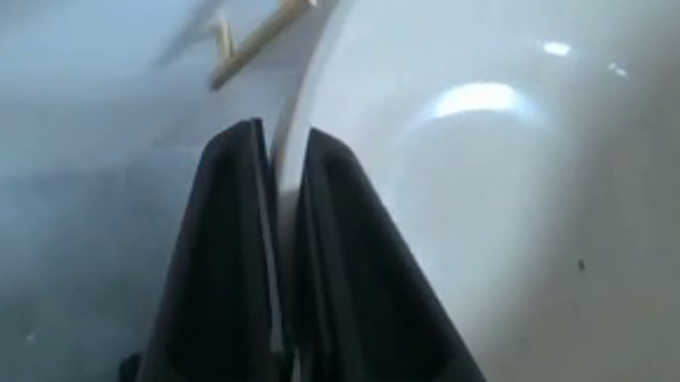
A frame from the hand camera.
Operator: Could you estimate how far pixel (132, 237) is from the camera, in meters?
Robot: Its depth is about 0.986 meters.
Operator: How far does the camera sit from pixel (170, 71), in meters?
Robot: Somewhere near 0.512 meters.
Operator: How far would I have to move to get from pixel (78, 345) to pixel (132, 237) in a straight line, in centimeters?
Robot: Estimated: 15.5 centimeters.
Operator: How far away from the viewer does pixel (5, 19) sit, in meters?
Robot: I'd estimate 0.354 meters.
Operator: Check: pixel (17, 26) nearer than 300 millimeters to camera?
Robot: no
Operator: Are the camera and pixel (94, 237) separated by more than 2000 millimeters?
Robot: no
